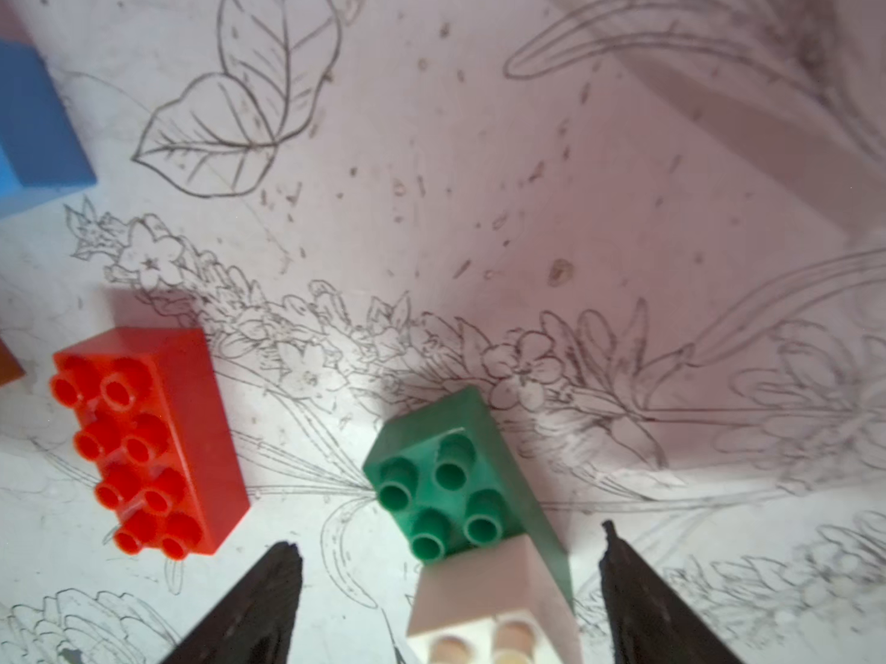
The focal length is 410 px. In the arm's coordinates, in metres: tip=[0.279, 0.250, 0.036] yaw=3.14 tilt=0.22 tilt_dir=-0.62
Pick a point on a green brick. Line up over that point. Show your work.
Green brick: at (441, 480)
Where the gripper would land: (455, 538)
Offset right in the picture ≈ -0.003 m
Offset up in the picture ≈ 0.017 m
Picture right, in the arm's axes = (cos(yaw), sin(yaw)) = (cos(3.14), sin(3.14)) = (-1.000, 0.002)
Picture up, in the arm's axes = (-sin(yaw), cos(yaw)) = (-0.002, -1.000)
Move = offset right · picture right + offset up · picture up = -0.003 · (-1.000, 0.002) + 0.017 · (-0.002, -1.000) = (0.003, -0.017) m
New position = tip + move = (0.279, 0.250) + (0.003, -0.017) = (0.282, 0.233) m
Length of the move = √(0.003² + (-0.017)²) = 0.017 m
Lined up before the move (within 0.02 m)? 0.017 < 0.02, so yes
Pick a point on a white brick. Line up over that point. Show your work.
White brick: at (496, 631)
Where the gripper would land: (455, 538)
Offset right in the picture ≈ 0.012 m
Offset up in the picture ≈ -0.007 m
Picture right, in the arm's axes = (cos(yaw), sin(yaw)) = (cos(3.14), sin(3.14)) = (-1.000, 0.002)
Picture up, in the arm's axes = (-sin(yaw), cos(yaw)) = (-0.002, -1.000)
Move = offset right · picture right + offset up · picture up = 0.012 · (-1.000, 0.002) + (-0.007) · (-0.002, -1.000) = (-0.012, 0.007) m
New position = tip + move = (0.279, 0.250) + (-0.012, 0.007) = (0.267, 0.257) m
Length of the move = √((-0.012)² + 0.007²) = 0.014 m
Lined up before the move (within 0.02 m)? 0.014 < 0.02, so yes
